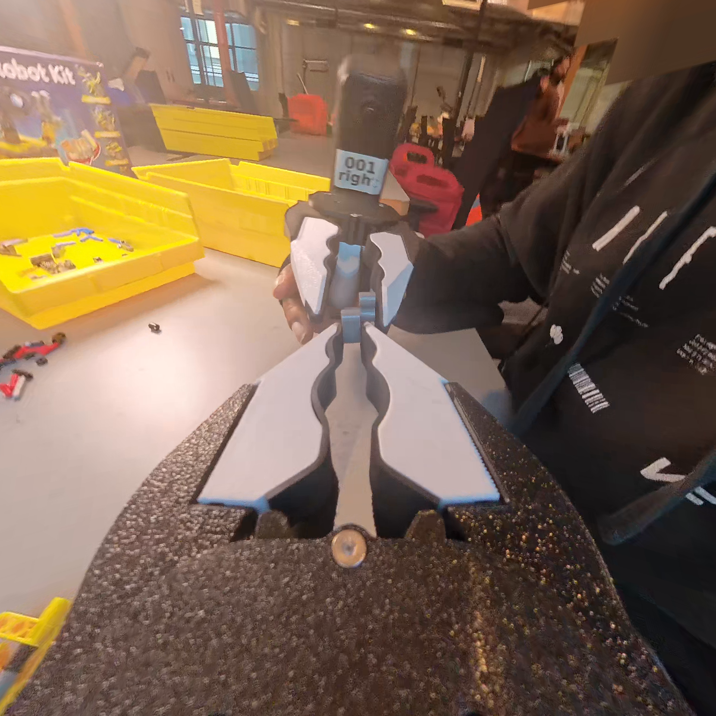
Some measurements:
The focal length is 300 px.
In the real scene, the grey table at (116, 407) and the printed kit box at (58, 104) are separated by 55 centimetres, point to point.
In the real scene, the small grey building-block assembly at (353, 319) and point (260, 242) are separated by 38 centimetres, point to point.
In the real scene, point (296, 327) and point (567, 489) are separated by 22 centimetres, point to point.
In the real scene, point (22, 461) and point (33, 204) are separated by 47 centimetres, point to point.
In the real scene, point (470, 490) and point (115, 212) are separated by 60 centimetres, point to point.
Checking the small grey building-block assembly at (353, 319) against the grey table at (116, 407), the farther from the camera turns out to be the grey table.
